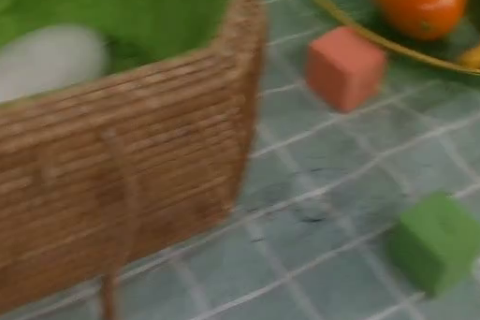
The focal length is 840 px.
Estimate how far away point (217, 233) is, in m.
0.473
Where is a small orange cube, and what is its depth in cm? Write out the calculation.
Location: (347, 61)
Opposite edges: (313, 42), (375, 93)
Size in the image = √((375 - 313)² + (93 - 42)²) = 80 px
True size ≈ 5.4 cm
Distance from the camera = focal length × true size / size in the image = 840 × 5.4 / 80 = 56.7 cm
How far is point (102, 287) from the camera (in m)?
0.432
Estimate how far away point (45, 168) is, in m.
0.367
